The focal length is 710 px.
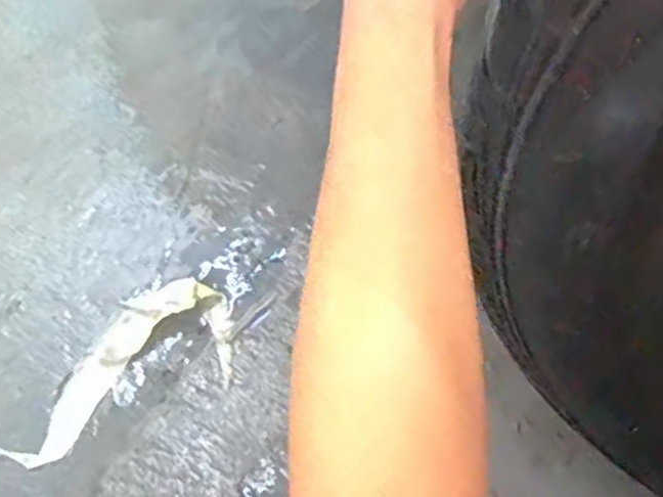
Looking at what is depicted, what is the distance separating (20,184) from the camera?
2.643 ft

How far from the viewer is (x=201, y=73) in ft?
2.992

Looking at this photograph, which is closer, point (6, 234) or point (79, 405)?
point (79, 405)

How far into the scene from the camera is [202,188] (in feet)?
2.682

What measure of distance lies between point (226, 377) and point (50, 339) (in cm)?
19.0

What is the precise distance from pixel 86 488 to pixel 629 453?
1.504ft

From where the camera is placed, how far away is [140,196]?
2.639 ft

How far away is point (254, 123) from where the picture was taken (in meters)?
0.874

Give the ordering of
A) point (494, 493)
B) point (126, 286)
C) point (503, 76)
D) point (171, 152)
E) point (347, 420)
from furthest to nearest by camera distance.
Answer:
point (171, 152) > point (126, 286) > point (494, 493) > point (503, 76) > point (347, 420)

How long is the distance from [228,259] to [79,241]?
0.557ft

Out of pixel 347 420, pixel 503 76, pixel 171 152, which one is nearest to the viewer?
pixel 347 420

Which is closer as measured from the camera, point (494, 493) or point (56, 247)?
point (494, 493)

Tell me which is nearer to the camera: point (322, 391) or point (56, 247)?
point (322, 391)

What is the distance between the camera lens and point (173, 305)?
70.7 centimetres

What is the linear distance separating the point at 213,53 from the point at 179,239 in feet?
0.949

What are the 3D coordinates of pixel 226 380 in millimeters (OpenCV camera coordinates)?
(-104, 132, 695)

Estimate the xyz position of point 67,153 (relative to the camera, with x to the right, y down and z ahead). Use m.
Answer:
(-0.318, -0.114, 0.829)

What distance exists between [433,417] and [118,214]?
2.004 feet

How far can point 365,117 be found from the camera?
0.903 ft

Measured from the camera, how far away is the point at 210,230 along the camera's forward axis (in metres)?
0.789

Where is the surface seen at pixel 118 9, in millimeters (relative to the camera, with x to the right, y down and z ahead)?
(-300, -337, 977)

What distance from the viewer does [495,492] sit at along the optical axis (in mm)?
636

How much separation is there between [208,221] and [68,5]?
0.437 m
